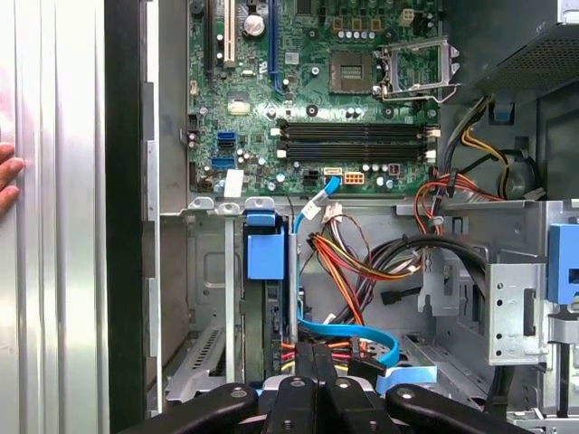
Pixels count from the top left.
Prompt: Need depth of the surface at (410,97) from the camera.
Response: 13.6 in

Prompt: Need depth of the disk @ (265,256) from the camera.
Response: 8.2 in

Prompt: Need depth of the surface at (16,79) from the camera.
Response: 14.0 in

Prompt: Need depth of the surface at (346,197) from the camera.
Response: 14.1 in

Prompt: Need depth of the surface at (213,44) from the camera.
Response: 13.2 in

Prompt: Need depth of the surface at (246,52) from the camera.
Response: 13.5 in

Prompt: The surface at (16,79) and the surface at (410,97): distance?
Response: 15.4 in

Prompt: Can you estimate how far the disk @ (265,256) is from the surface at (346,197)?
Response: 6.7 in

